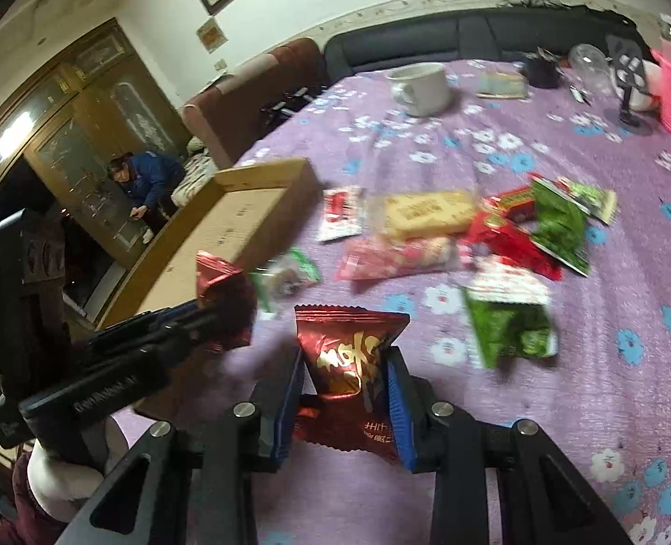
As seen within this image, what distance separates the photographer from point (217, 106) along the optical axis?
113.6cm

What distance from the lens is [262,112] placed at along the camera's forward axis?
133.0cm

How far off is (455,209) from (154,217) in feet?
9.033

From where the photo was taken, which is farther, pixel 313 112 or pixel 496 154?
pixel 313 112

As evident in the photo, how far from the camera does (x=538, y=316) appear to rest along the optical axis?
11.8 centimetres

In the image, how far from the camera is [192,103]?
1063 mm

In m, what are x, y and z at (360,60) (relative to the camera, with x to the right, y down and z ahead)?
(0.130, -1.170, 1.259)

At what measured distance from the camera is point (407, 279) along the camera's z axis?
0.641ft

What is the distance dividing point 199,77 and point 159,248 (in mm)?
2863

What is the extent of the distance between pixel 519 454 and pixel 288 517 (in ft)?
0.459

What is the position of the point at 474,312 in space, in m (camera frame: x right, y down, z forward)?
(0.067, 0.019, 0.126)

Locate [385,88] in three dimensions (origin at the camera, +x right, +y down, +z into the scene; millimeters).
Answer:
(96, -365, 480)

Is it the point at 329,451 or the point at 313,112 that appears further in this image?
the point at 313,112

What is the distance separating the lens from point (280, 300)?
234 mm

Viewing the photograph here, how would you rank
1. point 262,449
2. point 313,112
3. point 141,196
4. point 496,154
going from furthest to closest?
point 141,196
point 313,112
point 496,154
point 262,449

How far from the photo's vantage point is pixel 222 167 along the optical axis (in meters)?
1.396

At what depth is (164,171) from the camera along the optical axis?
78.48 inches

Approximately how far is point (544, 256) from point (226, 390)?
24.3cm

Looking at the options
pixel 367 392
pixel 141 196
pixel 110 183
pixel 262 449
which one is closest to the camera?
pixel 262 449

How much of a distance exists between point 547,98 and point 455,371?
418 mm

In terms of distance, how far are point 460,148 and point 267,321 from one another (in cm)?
25.2

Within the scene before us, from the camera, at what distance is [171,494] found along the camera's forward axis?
4.5 centimetres
